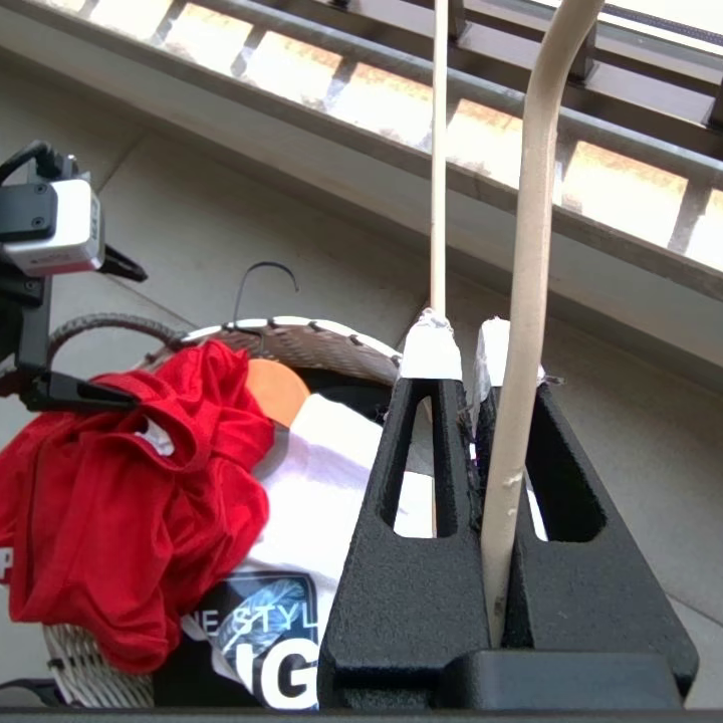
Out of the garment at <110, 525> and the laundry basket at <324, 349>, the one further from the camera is the laundry basket.
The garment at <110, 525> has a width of 21.6 cm.
